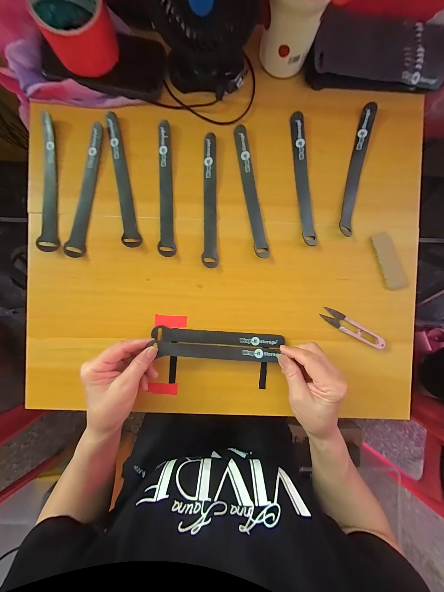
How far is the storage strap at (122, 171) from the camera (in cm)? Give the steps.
Edge pixels: (107, 113), (133, 247)
True span ≈ 20.3 cm
Apparent span = √((133 − 107)² + (247 − 113)²) = 136 px
Focal length ≈ 210 px
Depth = focal length × true span / apparent span = 210 × 20.3 / 136 = 31.3 cm
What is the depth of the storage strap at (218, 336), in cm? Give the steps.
Edge pixels: (151, 333), (285, 343)
True span ≈ 20.3 cm
Apparent span = √((285 − 151)² + (343 − 333)²) = 134 px
Depth = focal length × true span / apparent span = 210 × 20.3 / 134 = 31.8 cm
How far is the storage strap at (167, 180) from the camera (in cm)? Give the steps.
Edge pixels: (167, 121), (166, 256)
True span ≈ 20.1 cm
Apparent span = √((167 − 166)² + (256 − 121)²) = 135 px
Depth = focal length × true span / apparent span = 210 × 20.1 / 135 = 31.3 cm
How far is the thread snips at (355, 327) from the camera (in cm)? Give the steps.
Edge pixels: (323, 308), (385, 345)
True span ≈ 10.9 cm
Apparent span = √((385 − 323)² + (345 − 308)²) = 72 px
Depth = focal length × true span / apparent span = 210 × 10.9 / 72 = 31.8 cm
